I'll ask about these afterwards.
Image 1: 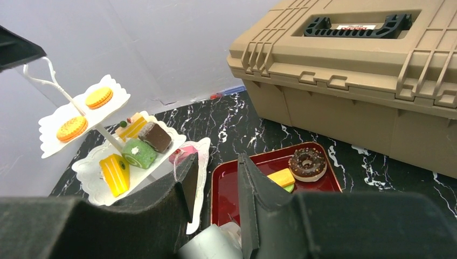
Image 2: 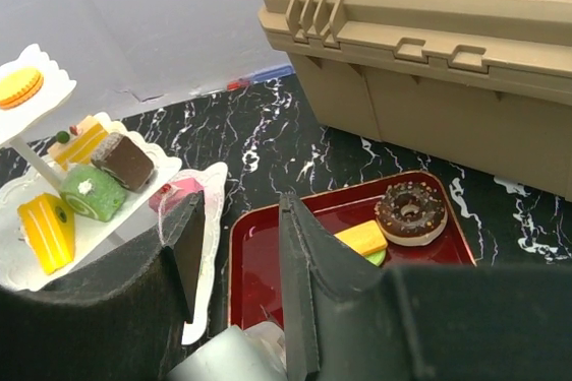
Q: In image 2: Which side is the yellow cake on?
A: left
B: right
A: A
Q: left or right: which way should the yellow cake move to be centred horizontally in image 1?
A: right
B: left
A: A
